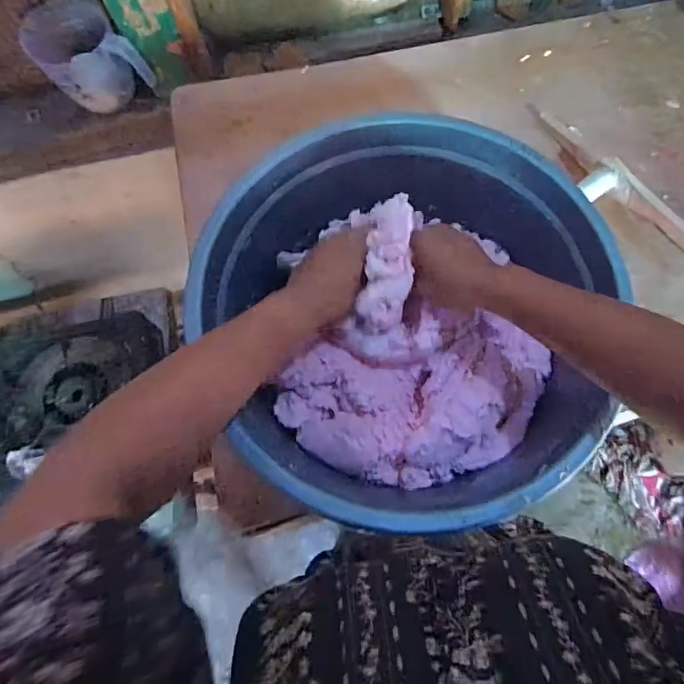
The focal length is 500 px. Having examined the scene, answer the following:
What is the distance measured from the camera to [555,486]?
40.1 centimetres

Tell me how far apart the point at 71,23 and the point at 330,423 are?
0.786m

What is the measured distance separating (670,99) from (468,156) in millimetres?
444

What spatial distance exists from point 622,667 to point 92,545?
0.841 ft

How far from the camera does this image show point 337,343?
0.529 metres

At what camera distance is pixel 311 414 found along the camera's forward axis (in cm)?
53.8

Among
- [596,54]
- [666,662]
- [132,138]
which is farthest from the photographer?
[132,138]

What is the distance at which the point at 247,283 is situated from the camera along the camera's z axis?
0.542m

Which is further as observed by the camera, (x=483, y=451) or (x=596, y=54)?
(x=596, y=54)

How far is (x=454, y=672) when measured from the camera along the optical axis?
0.270 metres

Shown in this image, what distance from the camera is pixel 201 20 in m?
0.805

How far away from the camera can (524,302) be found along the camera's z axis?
16.37 inches

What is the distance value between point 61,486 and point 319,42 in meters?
0.883

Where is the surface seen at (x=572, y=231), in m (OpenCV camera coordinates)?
(0.244, -0.118, 0.489)

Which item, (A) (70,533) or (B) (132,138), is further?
(B) (132,138)

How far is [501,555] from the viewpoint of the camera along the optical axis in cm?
33.1

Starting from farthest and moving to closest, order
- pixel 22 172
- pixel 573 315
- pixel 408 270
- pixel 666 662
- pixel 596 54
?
pixel 22 172, pixel 596 54, pixel 408 270, pixel 573 315, pixel 666 662

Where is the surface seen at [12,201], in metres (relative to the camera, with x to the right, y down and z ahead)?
(-0.678, -0.305, 1.081)

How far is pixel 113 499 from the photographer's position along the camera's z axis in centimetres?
31.5

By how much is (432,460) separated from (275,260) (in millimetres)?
280

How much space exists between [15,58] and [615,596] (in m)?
1.098

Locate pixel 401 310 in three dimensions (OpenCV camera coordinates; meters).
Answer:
(0.065, -0.036, 0.508)

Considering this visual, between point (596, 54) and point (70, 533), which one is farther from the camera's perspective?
point (596, 54)
